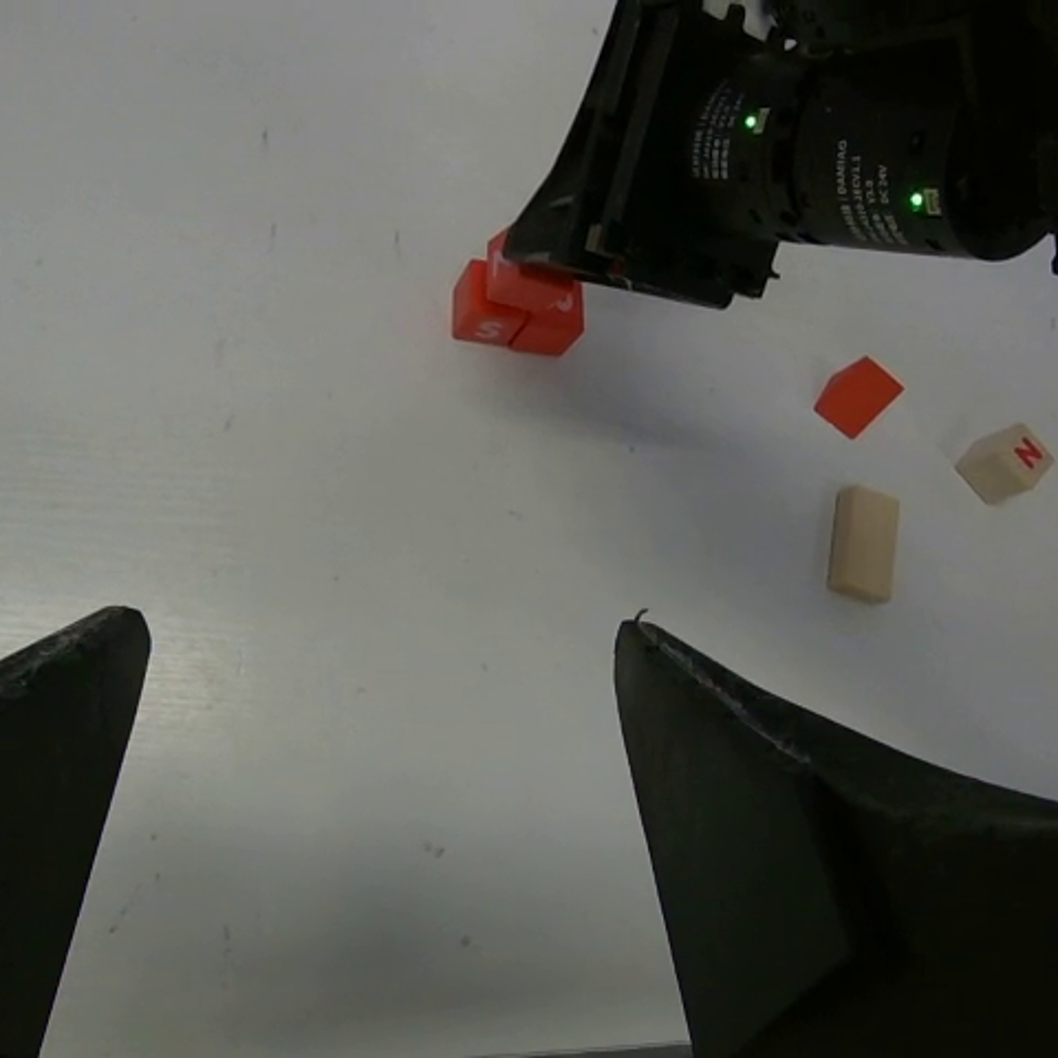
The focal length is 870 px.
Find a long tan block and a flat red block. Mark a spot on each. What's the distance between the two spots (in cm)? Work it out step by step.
Long tan block: at (867, 543), depth ~ 45.9 cm
Flat red block: at (858, 397), depth ~ 47.9 cm
Difference across the image ~ 8.1 cm
Depth difference = 47.9 - 45.9 = 2.0 cm
Distance = sqrt(difference across the image**2 + depth difference**2) = sqrt(8.1**2 + 2.0**2) = 8.3 cm
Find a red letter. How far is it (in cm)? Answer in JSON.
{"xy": [1030, 452], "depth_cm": 48.2}
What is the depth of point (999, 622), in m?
0.483
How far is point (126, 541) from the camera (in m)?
0.375
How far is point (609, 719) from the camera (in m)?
0.411
